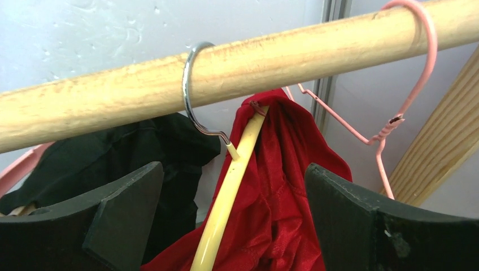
Prompt: Left or right: which way does the metal hook near (196, 50) travel to reach the wooden rod near (52, 111) in this shot?
Response: Left

Prompt: To head to the metal hook near (196, 50), should the wooden rod near (52, 111) move down or up in the image?
Response: Up

